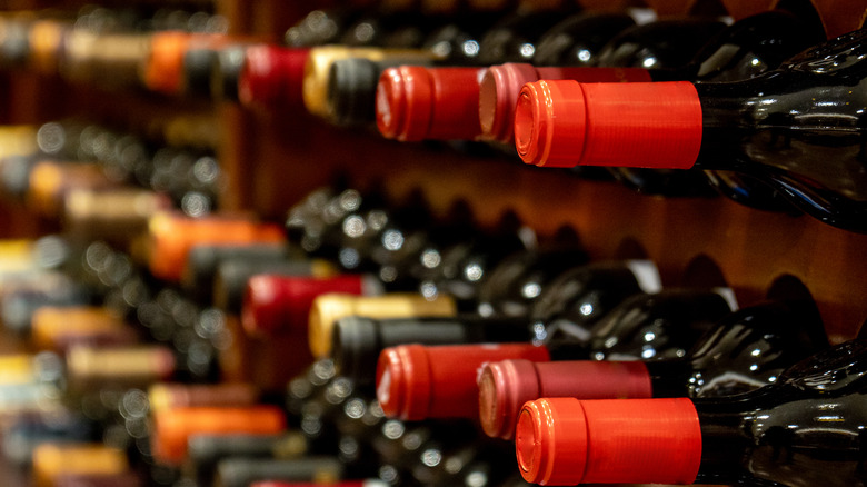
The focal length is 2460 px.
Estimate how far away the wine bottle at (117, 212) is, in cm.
205.4
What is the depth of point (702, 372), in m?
0.915
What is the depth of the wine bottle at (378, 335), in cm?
106.7
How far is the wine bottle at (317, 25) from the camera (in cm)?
144.8
